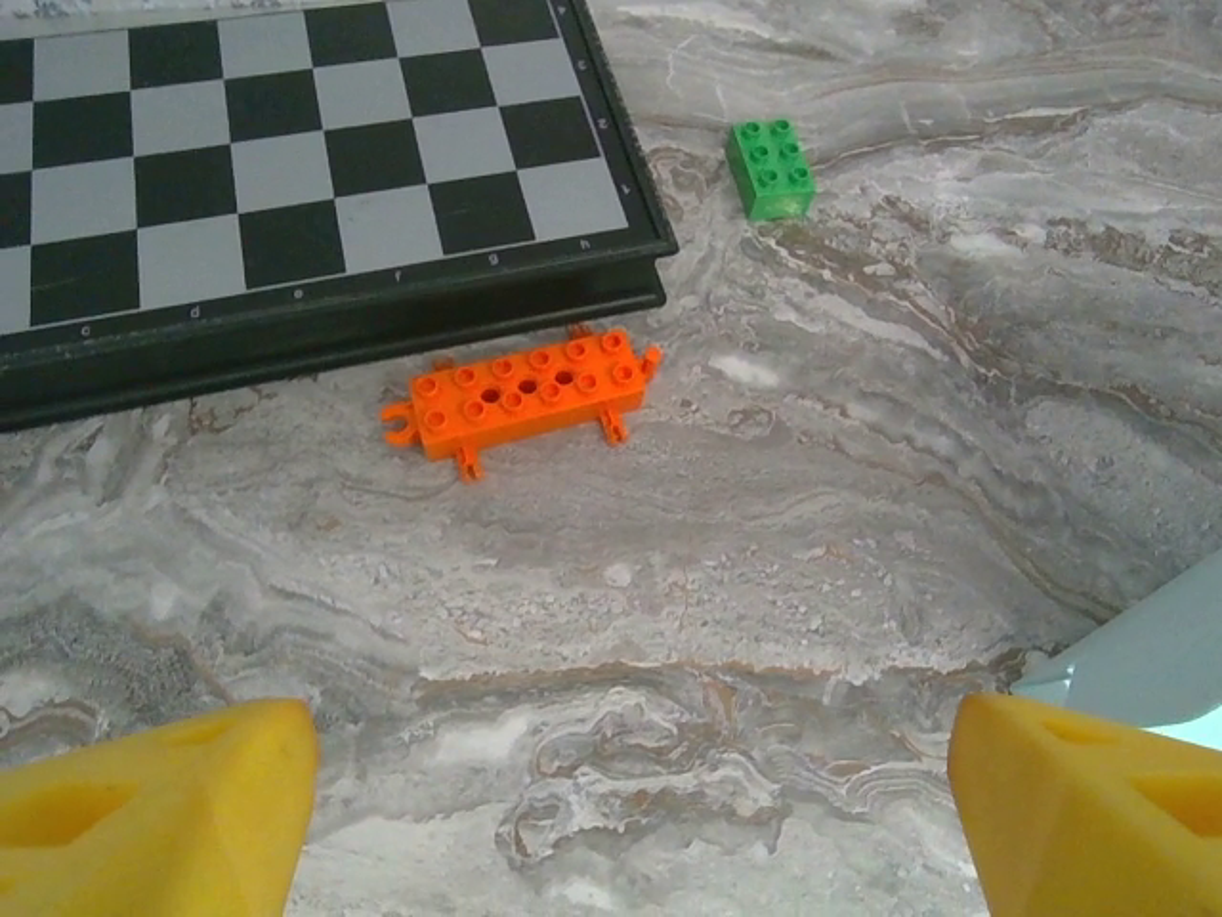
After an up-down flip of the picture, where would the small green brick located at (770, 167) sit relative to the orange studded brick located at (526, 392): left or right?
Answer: right
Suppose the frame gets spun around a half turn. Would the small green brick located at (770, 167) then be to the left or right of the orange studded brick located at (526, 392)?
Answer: left
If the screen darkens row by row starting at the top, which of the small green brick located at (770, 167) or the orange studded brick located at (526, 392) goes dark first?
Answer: the small green brick
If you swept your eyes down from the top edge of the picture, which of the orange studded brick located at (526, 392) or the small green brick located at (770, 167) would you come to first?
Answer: the small green brick
